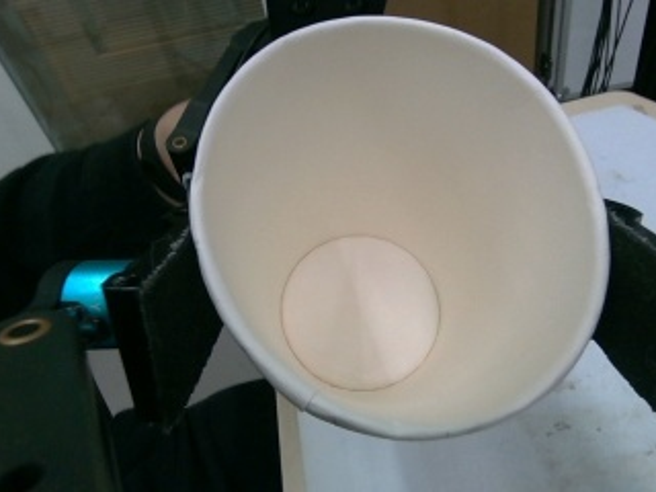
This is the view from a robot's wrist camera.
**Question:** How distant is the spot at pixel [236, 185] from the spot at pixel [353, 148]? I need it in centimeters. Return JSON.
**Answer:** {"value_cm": 3.2}

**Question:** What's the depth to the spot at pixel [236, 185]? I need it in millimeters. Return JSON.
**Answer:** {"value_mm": 89}

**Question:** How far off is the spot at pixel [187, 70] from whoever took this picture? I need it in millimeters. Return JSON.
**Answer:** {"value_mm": 2433}

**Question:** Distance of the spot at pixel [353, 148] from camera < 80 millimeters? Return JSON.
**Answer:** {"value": false}

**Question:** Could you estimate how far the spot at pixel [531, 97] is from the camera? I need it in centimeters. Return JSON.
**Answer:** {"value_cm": 8.4}

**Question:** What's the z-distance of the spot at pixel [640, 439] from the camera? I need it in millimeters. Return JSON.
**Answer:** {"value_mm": 249}

